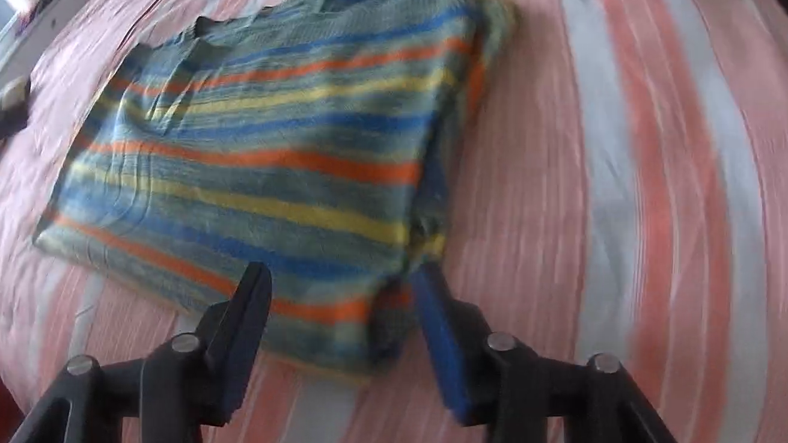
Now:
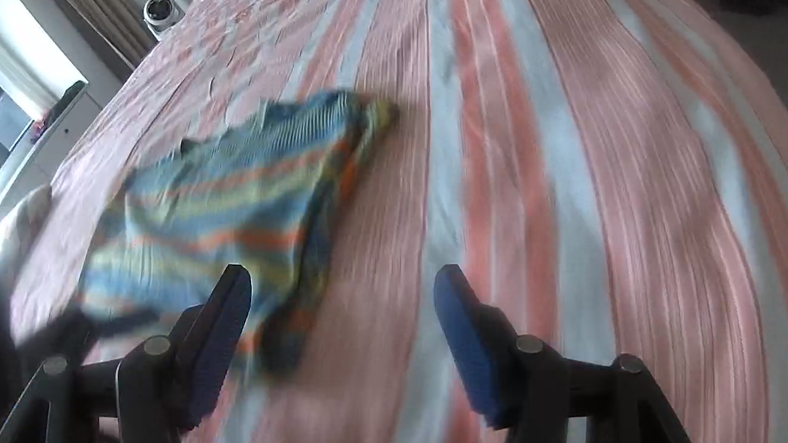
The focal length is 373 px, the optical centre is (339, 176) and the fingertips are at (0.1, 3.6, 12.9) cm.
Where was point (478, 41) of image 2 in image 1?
out of view
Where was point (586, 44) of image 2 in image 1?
[724, 13]
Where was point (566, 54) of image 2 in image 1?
[711, 16]
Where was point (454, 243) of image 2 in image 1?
[627, 208]
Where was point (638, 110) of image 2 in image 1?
[782, 105]
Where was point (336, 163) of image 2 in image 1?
[454, 67]
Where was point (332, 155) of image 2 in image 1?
[448, 55]
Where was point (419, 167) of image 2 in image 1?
[566, 96]
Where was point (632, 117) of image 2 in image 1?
[776, 109]
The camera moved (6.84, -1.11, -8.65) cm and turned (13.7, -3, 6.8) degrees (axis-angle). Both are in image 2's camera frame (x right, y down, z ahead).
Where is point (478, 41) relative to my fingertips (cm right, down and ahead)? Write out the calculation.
Same point in image 1: out of view, so can't triangulate
Depth by eye ≈ 28.3 cm
Right of the camera ≈ 11.7 cm
Down from the camera ≈ -11.4 cm
From the fingertips = (right, down, depth) - fingertips = (11.7, -11.4, 28.3) - (0.1, 3.6, 12.9) = (11.6, -15.0, 15.4) cm
Is that point where the fingertips would close? no
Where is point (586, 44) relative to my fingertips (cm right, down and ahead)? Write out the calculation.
Same point in image 1: (724, 13)
Lens distortion: too large to triangulate
Depth by eye ≈ 22.6 cm
Right of the camera ≈ 18.9 cm
Down from the camera ≈ -10.2 cm
From the fingertips = (right, down, depth) - fingertips = (18.9, -10.2, 22.6) - (0.1, 3.6, 12.9) = (18.8, -13.8, 9.7) cm
Is that point where the fingertips would close? no
